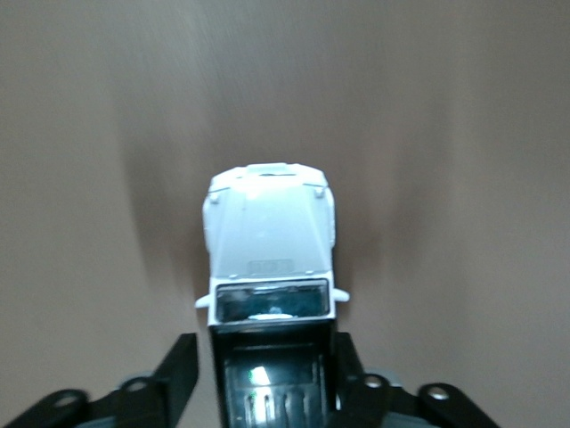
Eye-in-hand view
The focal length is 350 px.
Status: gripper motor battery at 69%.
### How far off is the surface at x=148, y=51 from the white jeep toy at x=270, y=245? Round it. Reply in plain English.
10 cm or so.

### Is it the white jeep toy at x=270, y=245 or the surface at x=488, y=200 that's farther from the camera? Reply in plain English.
The surface at x=488, y=200.

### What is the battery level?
The battery level is 69%.

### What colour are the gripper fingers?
Black

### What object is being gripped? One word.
Car

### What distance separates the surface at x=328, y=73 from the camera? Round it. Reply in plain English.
It's roughly 15 cm from the lens.

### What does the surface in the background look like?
It is smooth and plain, with blurry darker reflections or shadows.

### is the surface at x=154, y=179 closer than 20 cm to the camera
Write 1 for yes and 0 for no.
1

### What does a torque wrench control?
How tightly a fastener is turned

